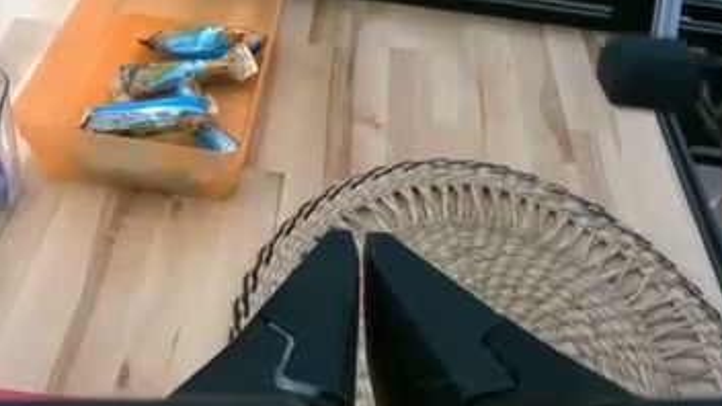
Input: What's the distance from my viewpoint to the surface at x=109, y=343? I need it in centimetres.
Output: 45.2 centimeters.
Input: Could you estimate how far the surface at x=9, y=331 is from the camera? I need it in centimetres.
Output: Depth: 44.5 centimeters.
Input: Need depth of the surface at x=532, y=150 from the camera. I need it in centimetres.
Output: Its depth is about 63.3 centimeters.
